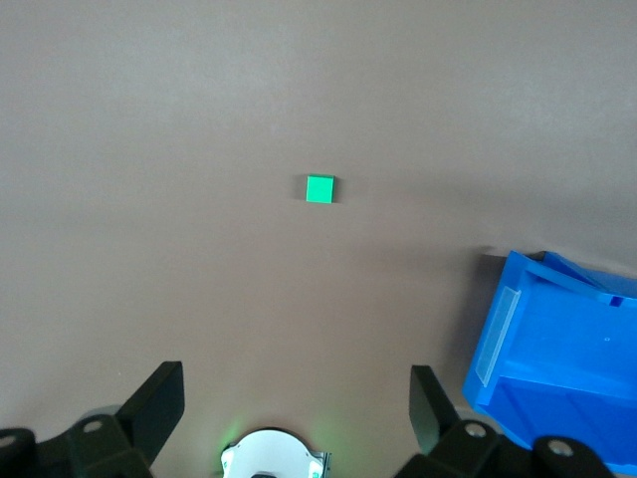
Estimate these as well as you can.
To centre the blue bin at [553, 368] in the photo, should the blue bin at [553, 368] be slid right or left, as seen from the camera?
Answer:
left
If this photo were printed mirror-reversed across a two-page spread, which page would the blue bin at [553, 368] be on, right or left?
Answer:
left
